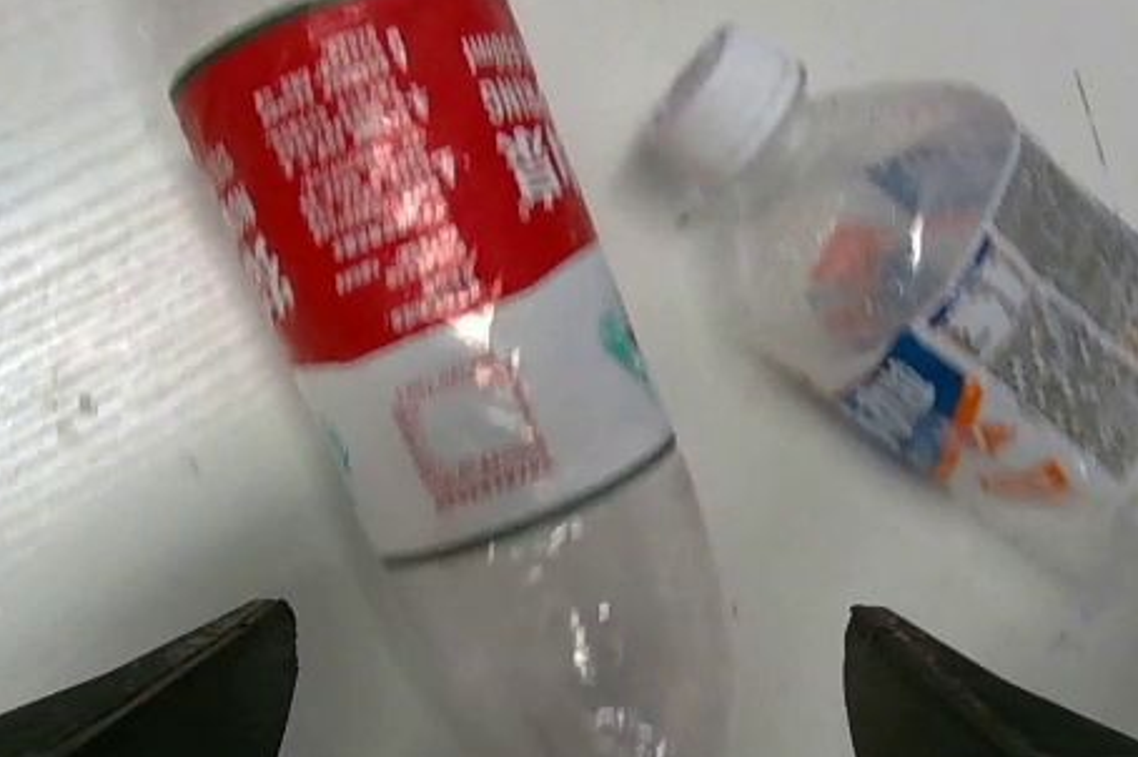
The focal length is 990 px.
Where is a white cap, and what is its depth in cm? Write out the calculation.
Pixel: (738, 86)
Opposite edges: (676, 169), (773, 44)
Apparent size = sqrt((773 - 676)^2 + (169 - 44)^2) = 158 px
Physical size: about 3.1 cm
Distance from the camera = focal length * physical size / apparent size = 990 * 3.1 / 158 = 19.4 cm
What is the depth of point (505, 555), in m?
0.171
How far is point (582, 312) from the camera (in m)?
0.170
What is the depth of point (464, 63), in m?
0.157
